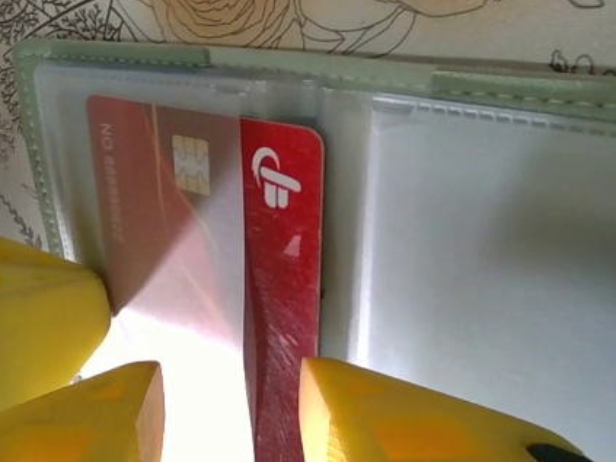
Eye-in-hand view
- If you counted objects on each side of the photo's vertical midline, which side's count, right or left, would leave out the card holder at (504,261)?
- left
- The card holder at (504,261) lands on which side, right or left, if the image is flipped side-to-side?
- left
